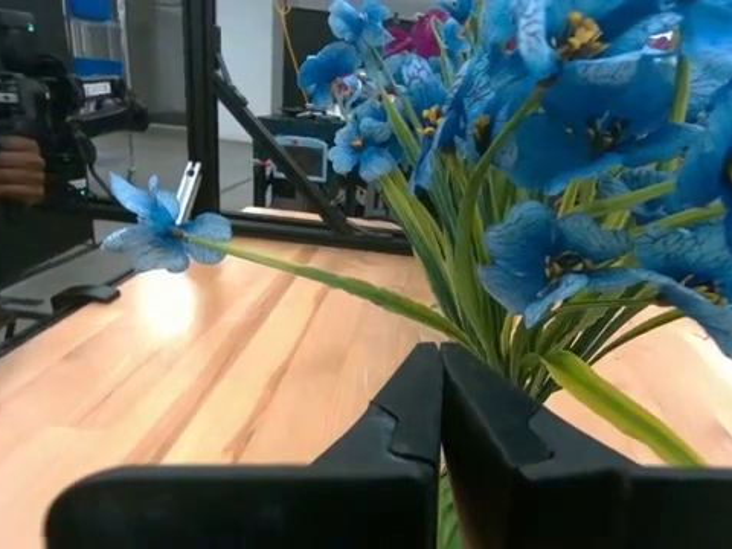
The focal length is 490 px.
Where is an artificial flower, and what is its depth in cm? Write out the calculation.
Pixel: (549, 252)
Endpoints: (484, 283), (604, 230)
Size in the image = √((604 - 484)² + (283 - 230)²) = 131 px
Real size ≈ 2.6 cm
Depth = focal length × real size / size in the image = 490 × 2.6 / 131 = 9.7 cm
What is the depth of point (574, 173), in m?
0.092
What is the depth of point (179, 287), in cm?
57.2
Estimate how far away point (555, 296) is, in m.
0.098
